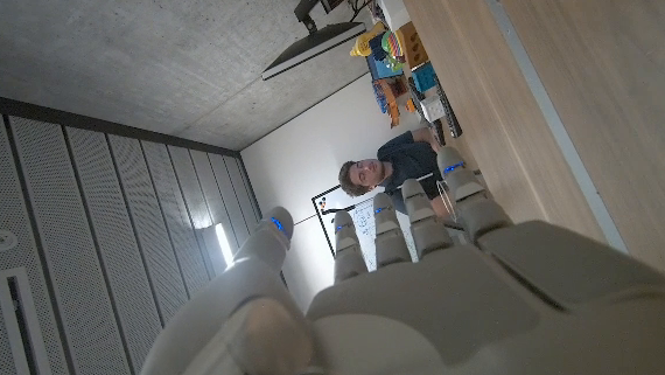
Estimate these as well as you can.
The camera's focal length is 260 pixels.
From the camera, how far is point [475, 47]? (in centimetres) 31.5 centimeters
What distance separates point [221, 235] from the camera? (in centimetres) 176.6 centimeters
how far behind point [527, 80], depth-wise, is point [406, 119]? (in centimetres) 188.3 centimeters
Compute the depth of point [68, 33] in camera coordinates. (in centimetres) 98.4 centimeters
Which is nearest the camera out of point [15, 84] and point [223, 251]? point [15, 84]
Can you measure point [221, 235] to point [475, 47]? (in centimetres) 179.3 centimeters
